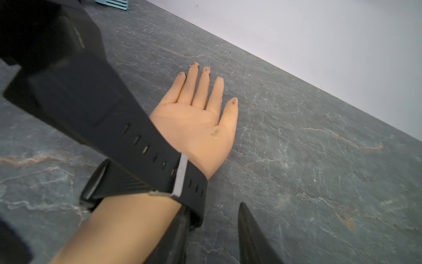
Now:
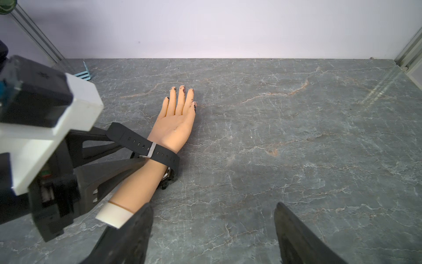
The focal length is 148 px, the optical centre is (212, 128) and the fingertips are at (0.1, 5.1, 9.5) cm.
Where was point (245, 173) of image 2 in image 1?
[305, 236]
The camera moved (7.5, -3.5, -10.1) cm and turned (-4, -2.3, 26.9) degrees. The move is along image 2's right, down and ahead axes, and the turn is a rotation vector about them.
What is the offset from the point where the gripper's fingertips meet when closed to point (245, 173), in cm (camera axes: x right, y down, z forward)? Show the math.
Same point in image 1: (305, 236)
Lens distortion: small
Corrected for the turn = (305, 236) rotated by (4, 2.3, -26.9) degrees = (347, 171)
Shift in x = 347 - 245 = 102 px
Pixels from centre = 347 - 212 = 135 px
Depth = (focal length * move right - pixels from centre * move ahead) / shift = (148 * 7.5 - 135 * (-10.1)) / 102 = (1110 - (-1363.5)) / 102 = 2473.5 / 102 = 24.2 cm
Right of the camera ≈ 5.5 cm
Down from the camera ≈ 6.9 cm
Offset = (right, down, depth) - fingertips = (5.5, 6.9, 24.2) - (0.1, 5.1, 9.5) = (5.4, 1.8, 14.7) cm
Would closing now pinch that exact spot? no
